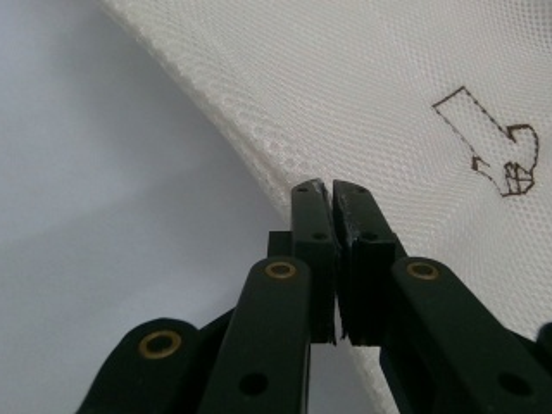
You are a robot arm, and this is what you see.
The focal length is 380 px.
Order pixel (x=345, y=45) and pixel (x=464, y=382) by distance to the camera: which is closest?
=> That's pixel (x=464, y=382).
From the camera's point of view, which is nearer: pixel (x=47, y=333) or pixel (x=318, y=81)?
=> It's pixel (x=47, y=333).
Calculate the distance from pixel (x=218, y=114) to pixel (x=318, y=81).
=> Roughly 6.9 cm.
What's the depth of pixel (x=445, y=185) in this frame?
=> Roughly 17.8 cm from the viewpoint.
